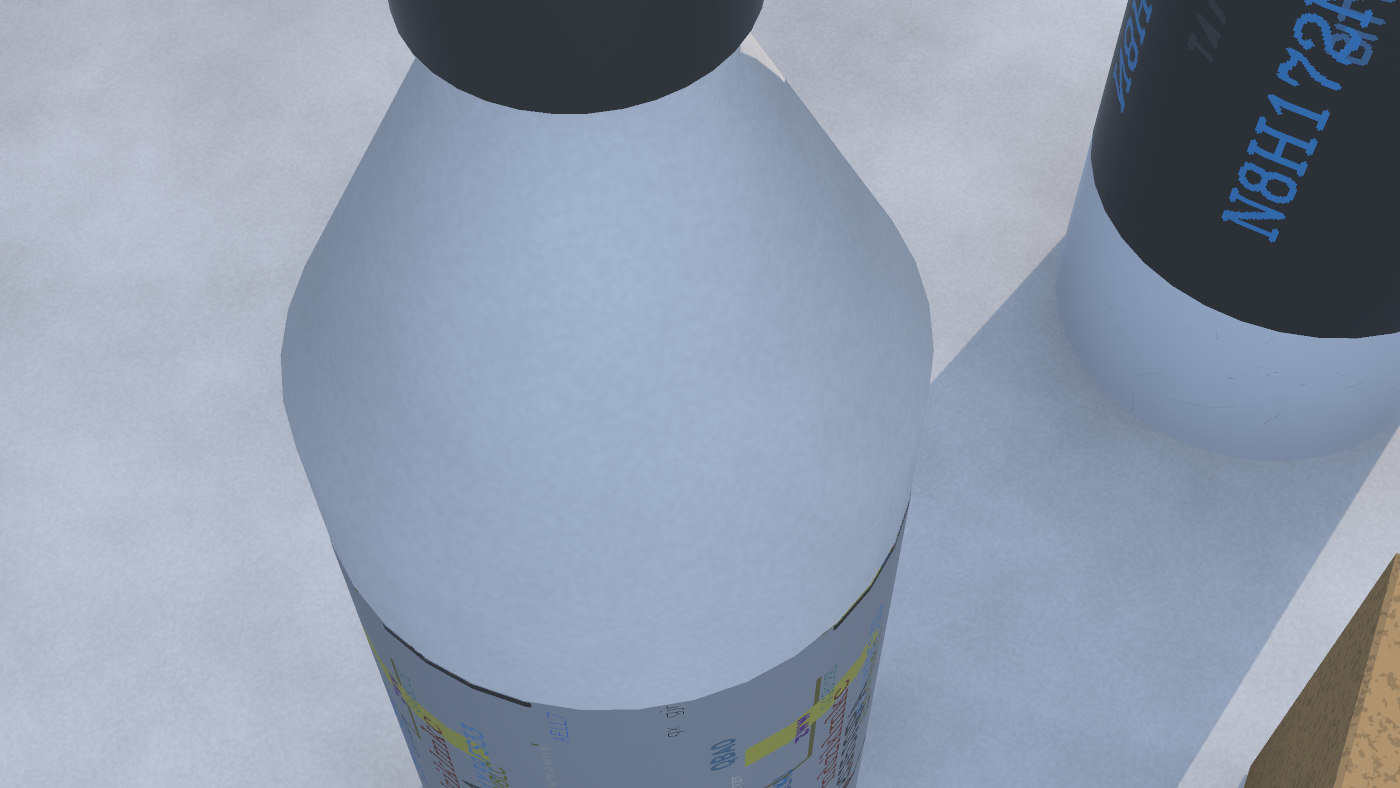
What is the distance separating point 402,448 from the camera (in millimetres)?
153

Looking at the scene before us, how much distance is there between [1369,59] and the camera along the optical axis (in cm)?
24.3

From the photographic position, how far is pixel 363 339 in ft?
0.50

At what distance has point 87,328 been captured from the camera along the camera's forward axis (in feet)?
1.14

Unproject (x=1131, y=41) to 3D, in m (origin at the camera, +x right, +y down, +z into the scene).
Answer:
(0.073, -0.059, 0.286)

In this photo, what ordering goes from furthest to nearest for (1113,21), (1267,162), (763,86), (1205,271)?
(1113,21) > (1205,271) > (1267,162) > (763,86)

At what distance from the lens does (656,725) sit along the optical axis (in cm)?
17.5

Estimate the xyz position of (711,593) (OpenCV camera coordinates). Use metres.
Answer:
(0.001, 0.018, 0.156)

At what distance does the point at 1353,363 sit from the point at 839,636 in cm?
16.0

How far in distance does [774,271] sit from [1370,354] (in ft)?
0.62

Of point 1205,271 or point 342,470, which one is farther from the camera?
point 1205,271

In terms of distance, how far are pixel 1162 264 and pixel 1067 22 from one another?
0.375 feet

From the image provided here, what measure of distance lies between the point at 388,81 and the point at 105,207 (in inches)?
2.67

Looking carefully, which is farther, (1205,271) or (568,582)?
(1205,271)

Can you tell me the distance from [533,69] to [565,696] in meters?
0.07

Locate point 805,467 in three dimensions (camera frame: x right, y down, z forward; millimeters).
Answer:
(10, 7, 155)

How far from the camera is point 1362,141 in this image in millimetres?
255

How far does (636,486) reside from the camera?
0.15 meters

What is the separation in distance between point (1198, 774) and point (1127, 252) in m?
0.09

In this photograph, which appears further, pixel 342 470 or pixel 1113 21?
pixel 1113 21

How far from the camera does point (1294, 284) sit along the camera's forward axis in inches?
11.18

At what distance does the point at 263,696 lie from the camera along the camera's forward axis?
30.0cm

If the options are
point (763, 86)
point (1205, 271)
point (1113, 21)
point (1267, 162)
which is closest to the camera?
point (763, 86)
